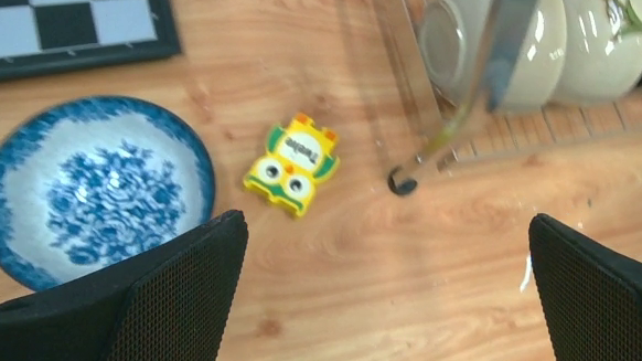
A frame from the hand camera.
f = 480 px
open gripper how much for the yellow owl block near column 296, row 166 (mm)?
about 48 millimetres

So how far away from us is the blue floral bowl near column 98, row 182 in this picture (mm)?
about 306 millimetres

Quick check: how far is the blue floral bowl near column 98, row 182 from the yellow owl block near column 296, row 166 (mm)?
about 127 millimetres

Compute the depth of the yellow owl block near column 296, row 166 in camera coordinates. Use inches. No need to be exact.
about 13 inches

